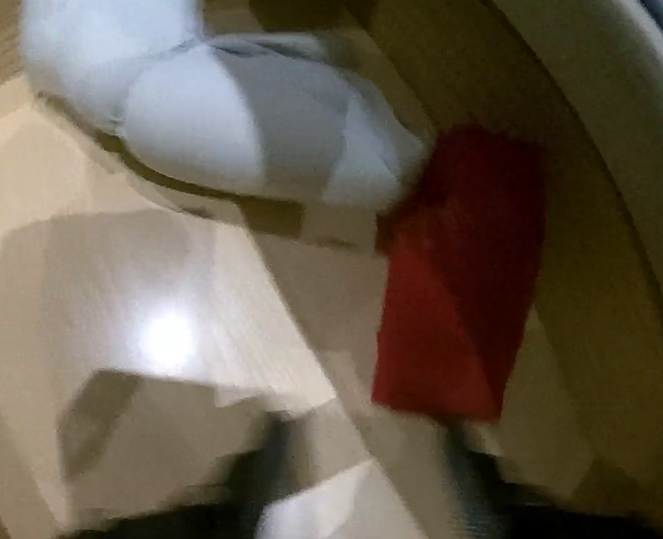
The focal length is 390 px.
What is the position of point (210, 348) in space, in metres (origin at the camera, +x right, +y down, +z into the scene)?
(-0.040, 0.025, 0.119)

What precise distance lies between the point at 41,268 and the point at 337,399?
0.376 ft

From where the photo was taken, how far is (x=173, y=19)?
0.291 ft

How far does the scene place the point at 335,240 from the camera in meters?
0.150

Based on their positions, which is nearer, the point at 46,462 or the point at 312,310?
the point at 46,462

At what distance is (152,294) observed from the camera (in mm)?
116

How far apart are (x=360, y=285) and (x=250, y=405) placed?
6.1 centimetres

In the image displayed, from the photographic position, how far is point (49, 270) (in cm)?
10.3

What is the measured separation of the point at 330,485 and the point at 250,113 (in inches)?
4.70

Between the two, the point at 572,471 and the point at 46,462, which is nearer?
the point at 46,462

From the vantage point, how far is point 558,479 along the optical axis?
0.524 ft

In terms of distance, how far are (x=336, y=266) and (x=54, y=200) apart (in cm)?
11.0

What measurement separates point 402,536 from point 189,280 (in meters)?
0.124

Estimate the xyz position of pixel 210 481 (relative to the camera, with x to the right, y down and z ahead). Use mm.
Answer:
(-40, 65, 104)

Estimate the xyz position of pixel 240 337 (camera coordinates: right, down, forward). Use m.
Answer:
(-0.030, 0.022, 0.124)

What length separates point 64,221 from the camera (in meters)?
0.110

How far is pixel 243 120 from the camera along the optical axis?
93 millimetres

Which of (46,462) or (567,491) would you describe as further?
(567,491)

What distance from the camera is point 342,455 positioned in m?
0.124

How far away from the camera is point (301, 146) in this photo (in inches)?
3.80

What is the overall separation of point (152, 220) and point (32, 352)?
6.1 cm
